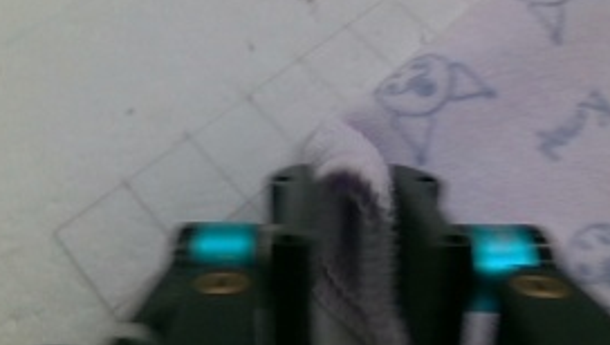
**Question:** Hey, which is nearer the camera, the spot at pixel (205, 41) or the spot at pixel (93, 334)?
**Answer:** spot at pixel (93, 334)

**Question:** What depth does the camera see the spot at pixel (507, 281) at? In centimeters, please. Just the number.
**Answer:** 7.0

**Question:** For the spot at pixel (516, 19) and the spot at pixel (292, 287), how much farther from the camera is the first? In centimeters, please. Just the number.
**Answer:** 7.9

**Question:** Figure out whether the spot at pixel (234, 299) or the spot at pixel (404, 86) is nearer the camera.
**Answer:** spot at pixel (234, 299)

